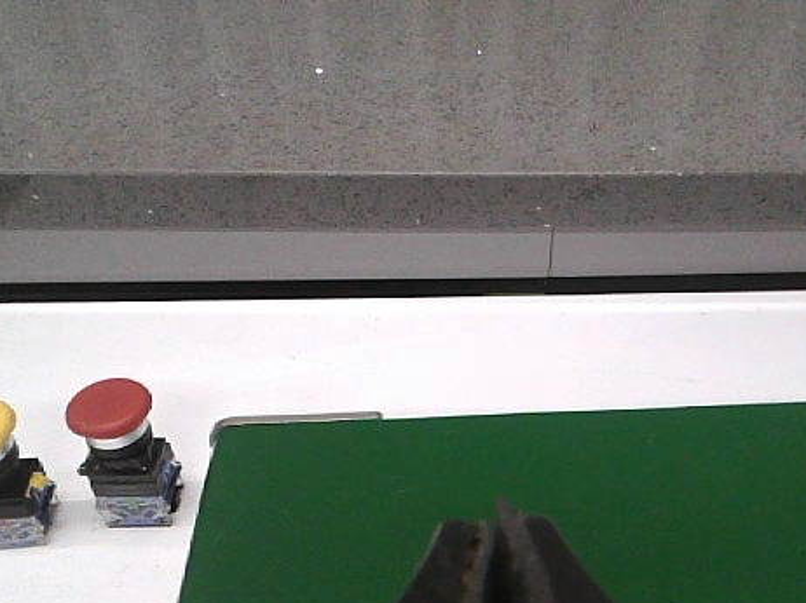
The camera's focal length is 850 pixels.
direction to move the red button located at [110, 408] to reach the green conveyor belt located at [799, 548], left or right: right
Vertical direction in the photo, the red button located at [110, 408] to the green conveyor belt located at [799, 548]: down.
